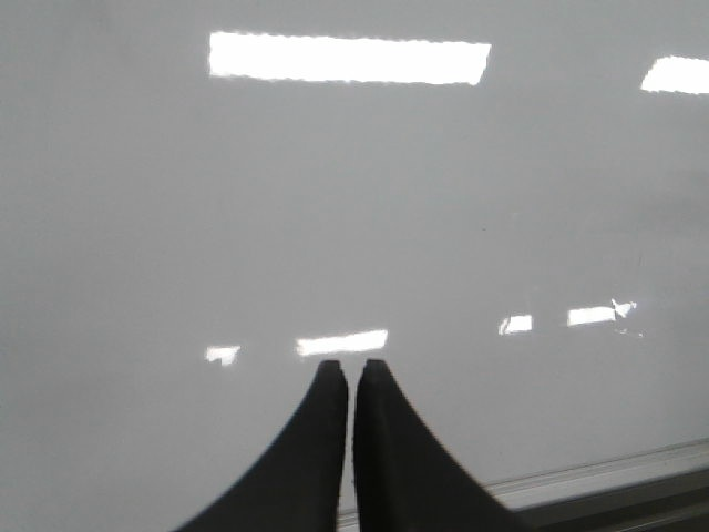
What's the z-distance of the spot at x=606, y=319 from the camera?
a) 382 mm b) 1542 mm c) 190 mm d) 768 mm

a

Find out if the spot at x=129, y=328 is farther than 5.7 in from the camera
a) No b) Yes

b

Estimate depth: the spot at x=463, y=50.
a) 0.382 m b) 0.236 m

a

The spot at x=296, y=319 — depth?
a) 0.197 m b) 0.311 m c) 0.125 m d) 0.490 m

b

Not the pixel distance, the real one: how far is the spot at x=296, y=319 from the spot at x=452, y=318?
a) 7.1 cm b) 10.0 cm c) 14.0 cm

b

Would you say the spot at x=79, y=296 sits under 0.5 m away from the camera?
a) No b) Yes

b

